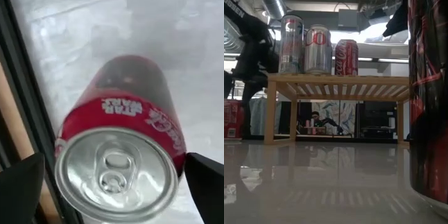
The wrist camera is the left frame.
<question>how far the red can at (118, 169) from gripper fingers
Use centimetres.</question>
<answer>1.5 centimetres</answer>
